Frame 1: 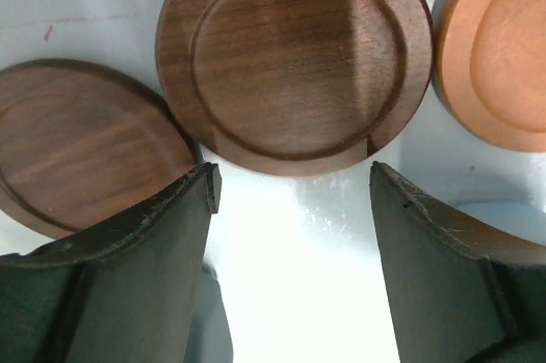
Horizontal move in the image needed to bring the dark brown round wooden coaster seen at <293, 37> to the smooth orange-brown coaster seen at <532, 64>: right.
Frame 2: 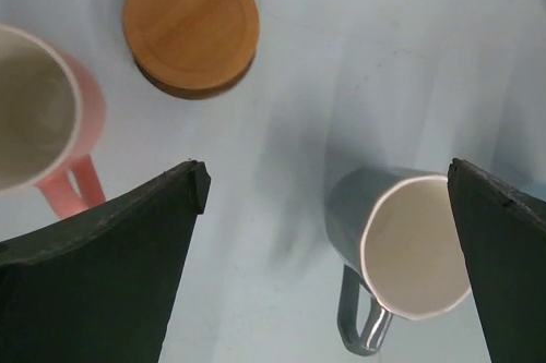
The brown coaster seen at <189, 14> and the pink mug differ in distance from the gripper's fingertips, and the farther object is the pink mug.
